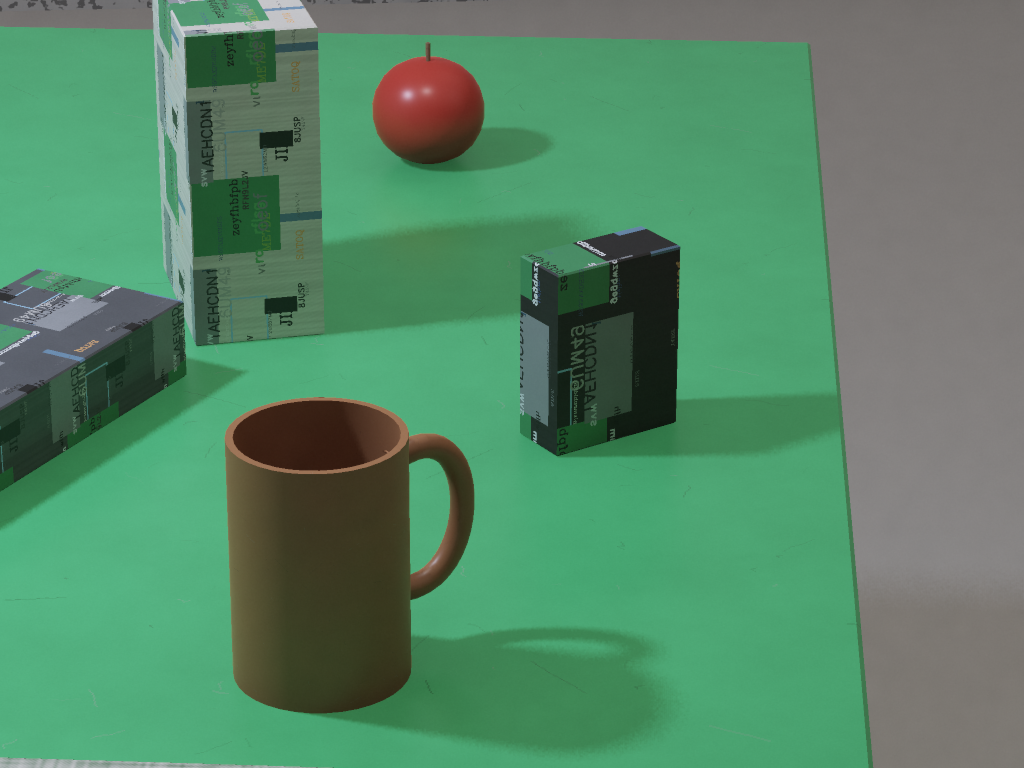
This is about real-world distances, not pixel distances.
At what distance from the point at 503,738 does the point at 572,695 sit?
42 mm

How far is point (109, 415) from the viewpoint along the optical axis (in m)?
1.497

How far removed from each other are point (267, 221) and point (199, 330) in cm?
6.3

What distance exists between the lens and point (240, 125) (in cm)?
154.1

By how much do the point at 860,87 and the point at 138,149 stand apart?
2.245m

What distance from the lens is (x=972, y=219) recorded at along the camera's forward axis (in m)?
3.574

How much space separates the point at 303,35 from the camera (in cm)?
153.1

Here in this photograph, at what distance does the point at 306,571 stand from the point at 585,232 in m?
0.521

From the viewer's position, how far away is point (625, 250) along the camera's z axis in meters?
1.460

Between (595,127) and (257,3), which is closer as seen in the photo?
(257,3)

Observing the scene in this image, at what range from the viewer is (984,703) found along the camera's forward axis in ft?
8.544

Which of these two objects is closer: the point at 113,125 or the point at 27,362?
the point at 27,362

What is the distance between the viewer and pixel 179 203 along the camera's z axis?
1588 millimetres

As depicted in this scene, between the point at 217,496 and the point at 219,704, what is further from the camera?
the point at 217,496

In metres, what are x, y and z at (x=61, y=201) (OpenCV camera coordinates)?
(-0.240, -0.097, 1.759)

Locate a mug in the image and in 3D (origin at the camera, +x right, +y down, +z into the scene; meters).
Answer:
(330, 550), at (-0.068, 0.062, 1.231)

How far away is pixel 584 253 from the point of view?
145.7cm

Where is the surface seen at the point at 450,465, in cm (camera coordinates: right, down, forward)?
(-2.4, 3.2, 128.8)
